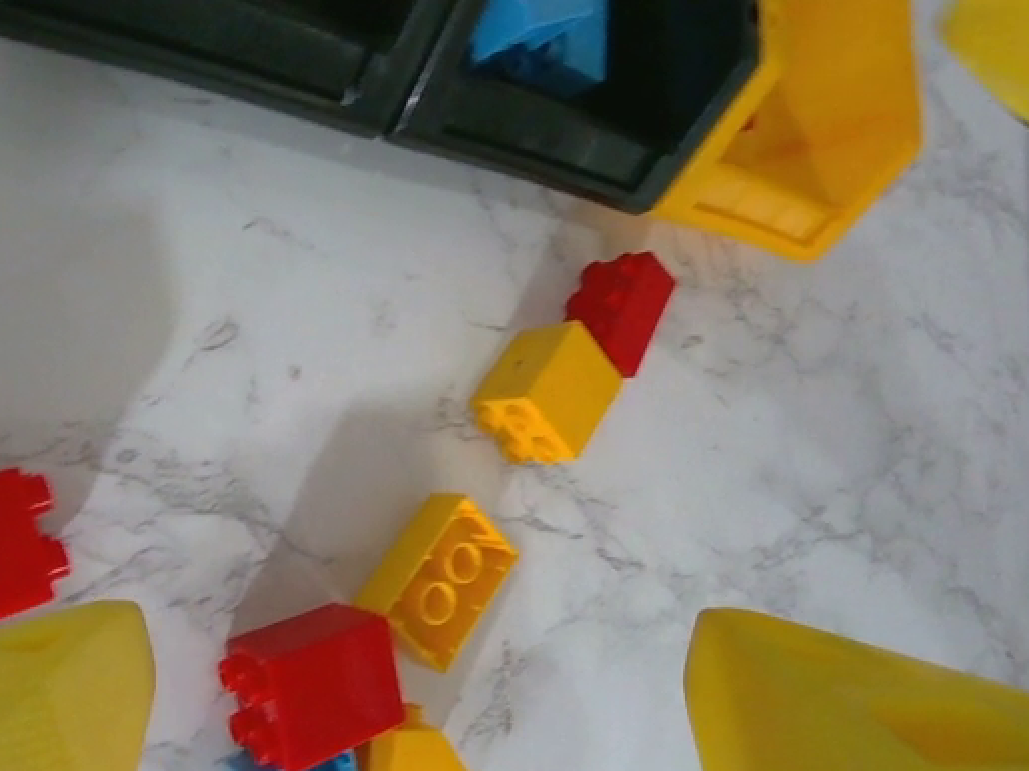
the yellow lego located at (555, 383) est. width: 42 millimeters
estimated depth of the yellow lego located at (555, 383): 267 millimeters
